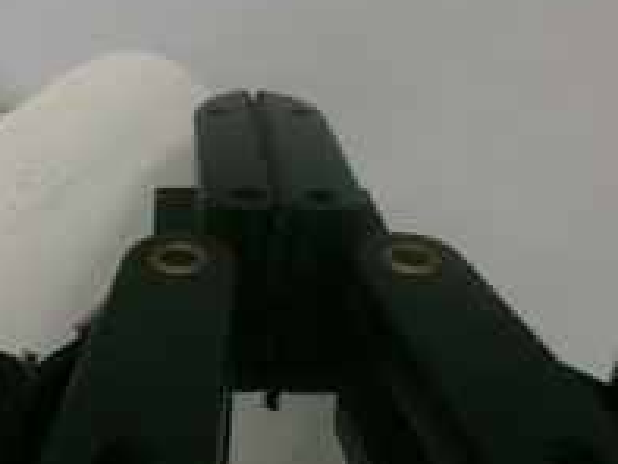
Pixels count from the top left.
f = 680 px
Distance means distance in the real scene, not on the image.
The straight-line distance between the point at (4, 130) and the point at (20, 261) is 0.03 m.
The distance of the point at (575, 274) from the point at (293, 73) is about 0.07 m.
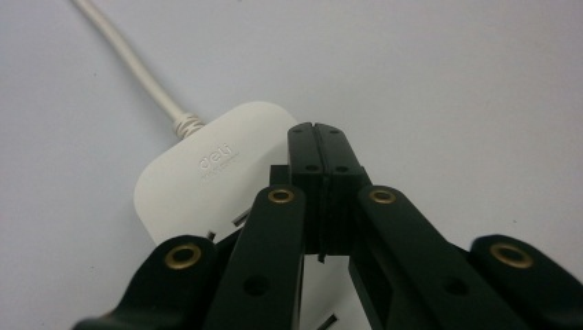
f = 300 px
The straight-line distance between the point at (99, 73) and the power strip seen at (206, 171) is 0.12 m.
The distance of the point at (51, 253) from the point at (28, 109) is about 0.09 m.
